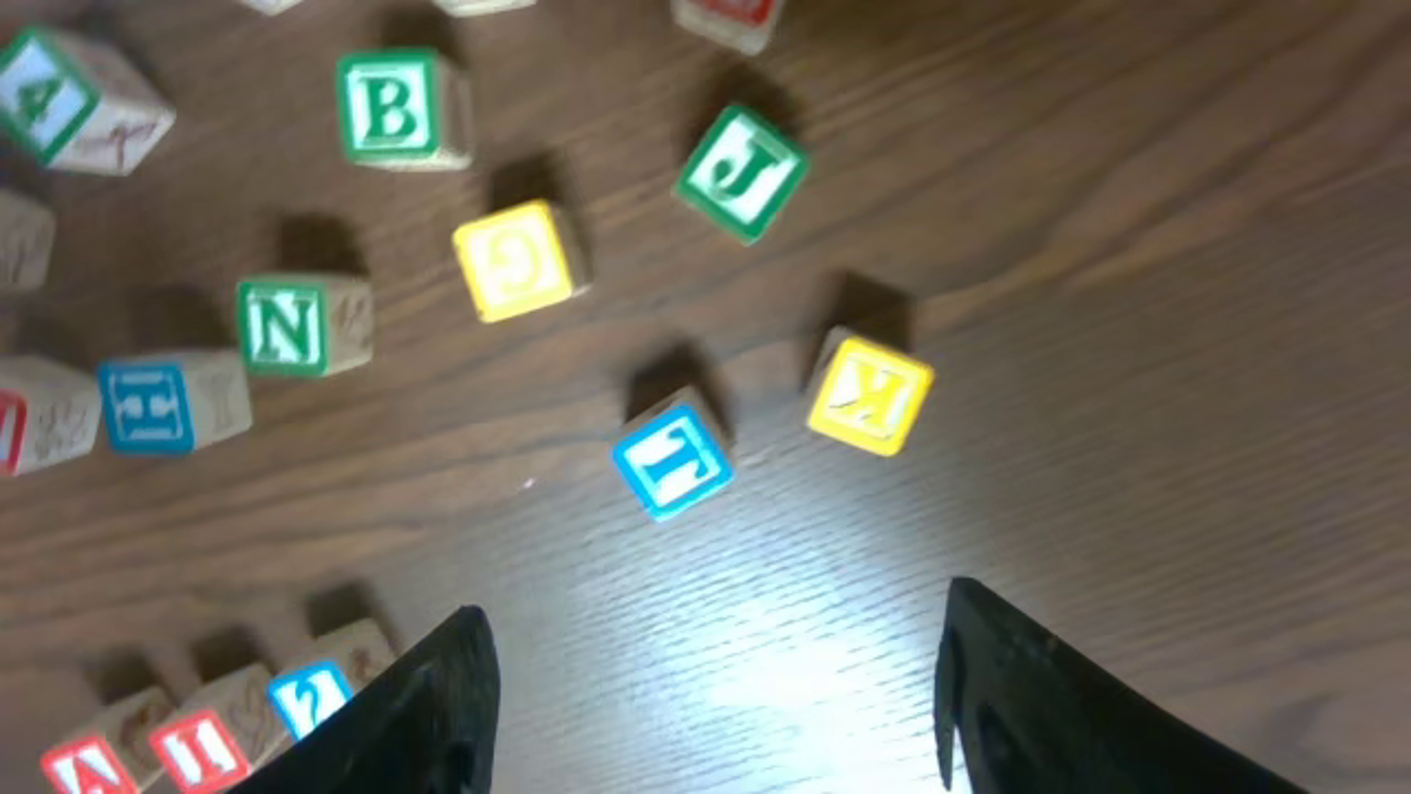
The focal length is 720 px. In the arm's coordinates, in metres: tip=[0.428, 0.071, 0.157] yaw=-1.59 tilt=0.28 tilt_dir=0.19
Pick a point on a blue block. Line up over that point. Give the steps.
Blue block: pixel (673, 464)
Going straight down, the gripper lands at: (727, 425)
Offset right in the picture ≈ -0.017 m
Offset up in the picture ≈ -0.009 m
Picture right, in the arm's axes = (cos(yaw), sin(yaw)) = (cos(-1.59), sin(-1.59)) = (-0.019, -1.000)
Picture up, in the arm's axes = (-sin(yaw), cos(yaw)) = (1.000, -0.019)
Move = offset right × picture right + offset up × picture up = -0.017 × (-0.019, -1.000) + (-0.009) × (1.000, -0.019) = (-0.009, 0.017) m
Goal = tip + move = (0.428, 0.071) + (-0.009, 0.017) = (0.419, 0.088) m
Length of the move = √((-0.009)² + 0.017²) = 0.019 m
Already lined up (within 0.02 m)? 0.019 < 0.02, so yes
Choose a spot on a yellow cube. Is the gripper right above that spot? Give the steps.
Yellow cube: pixel (869, 378)
Going straight down, the gripper lands at: (727, 425)
Offset right in the picture ≈ 0.045 m
Offset up in the picture ≈ 0.020 m
Picture right, in the arm's axes = (cos(yaw), sin(yaw)) = (cos(-1.59), sin(-1.59)) = (-0.019, -1.000)
Picture up, in the arm's axes = (-sin(yaw), cos(yaw)) = (1.000, -0.019)
Move = offset right × picture right + offset up × picture up = 0.045 × (-0.019, -1.000) + 0.020 × (1.000, -0.019) = (0.019, -0.045) m
Goal = tip + move = (0.428, 0.071) + (0.019, -0.045) = (0.447, 0.026) m
Length of the move = √(0.019² + (-0.045)²) = 0.049 m
Lined up (within 0.02 m)? 0.049 ≥ 0.02, so no
